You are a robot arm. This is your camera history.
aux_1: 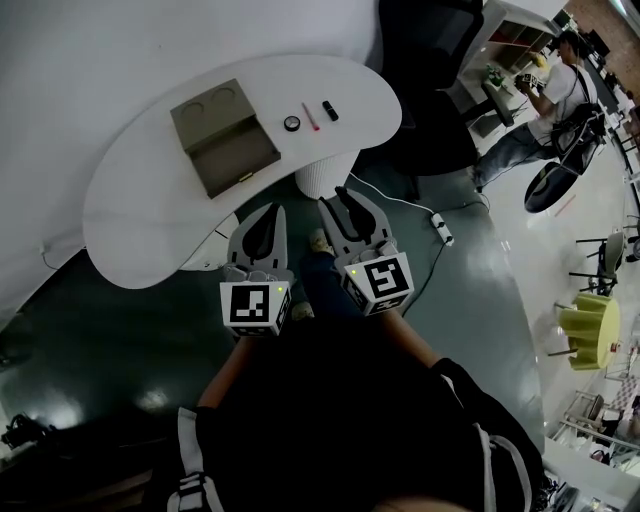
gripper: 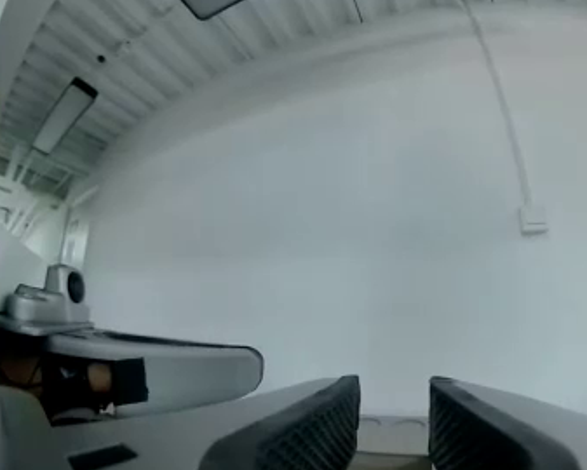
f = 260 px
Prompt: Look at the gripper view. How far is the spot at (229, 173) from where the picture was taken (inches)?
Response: 53.7 in.

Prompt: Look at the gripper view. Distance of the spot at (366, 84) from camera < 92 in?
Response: Yes.

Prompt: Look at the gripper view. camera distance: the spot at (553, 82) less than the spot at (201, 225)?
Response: Yes.

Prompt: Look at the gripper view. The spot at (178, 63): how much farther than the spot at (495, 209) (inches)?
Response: 43.3 in.

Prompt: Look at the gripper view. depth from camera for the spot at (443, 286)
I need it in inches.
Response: 27.5 in.

